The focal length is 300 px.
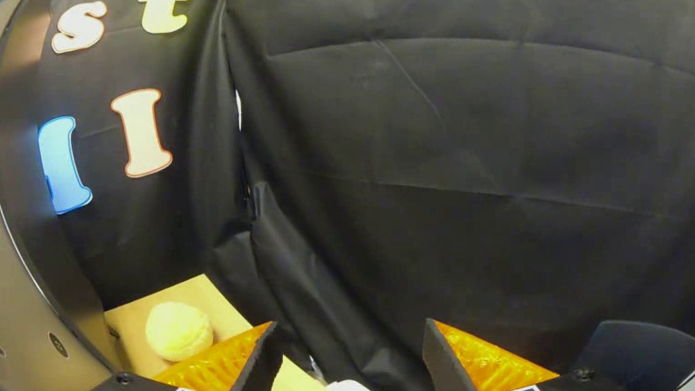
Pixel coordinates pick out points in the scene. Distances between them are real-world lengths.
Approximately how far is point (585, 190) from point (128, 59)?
1263 mm

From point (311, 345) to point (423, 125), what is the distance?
1.028 metres

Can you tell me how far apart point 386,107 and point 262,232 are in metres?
0.621

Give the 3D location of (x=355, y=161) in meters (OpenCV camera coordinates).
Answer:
(0.019, -0.095, 0.707)

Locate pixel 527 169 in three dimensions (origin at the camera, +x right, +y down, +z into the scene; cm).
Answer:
(36.2, -6.3, 50.4)

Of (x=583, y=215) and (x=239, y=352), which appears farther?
(x=583, y=215)

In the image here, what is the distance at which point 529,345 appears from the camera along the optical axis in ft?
1.935

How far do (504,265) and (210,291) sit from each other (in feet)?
2.668

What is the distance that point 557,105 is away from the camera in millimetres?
433

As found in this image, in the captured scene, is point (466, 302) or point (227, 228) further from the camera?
point (227, 228)

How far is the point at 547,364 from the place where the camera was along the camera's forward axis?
0.567m

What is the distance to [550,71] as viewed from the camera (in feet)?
1.364

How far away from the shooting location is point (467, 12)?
45.7 centimetres

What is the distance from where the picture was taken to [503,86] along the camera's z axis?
0.480m

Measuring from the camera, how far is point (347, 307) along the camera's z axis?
935 millimetres

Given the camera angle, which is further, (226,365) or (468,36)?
(468,36)

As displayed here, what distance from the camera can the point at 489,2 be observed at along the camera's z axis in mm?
423

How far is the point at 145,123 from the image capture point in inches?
28.40

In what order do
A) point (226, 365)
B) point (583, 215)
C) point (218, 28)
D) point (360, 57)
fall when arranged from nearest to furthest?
point (226, 365)
point (583, 215)
point (360, 57)
point (218, 28)

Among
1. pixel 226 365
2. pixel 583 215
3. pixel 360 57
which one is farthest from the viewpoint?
pixel 360 57

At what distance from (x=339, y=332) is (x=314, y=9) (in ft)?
3.863

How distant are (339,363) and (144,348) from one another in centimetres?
83.1

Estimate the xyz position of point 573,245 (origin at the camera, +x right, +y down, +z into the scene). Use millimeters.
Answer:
(492, 119, 483)
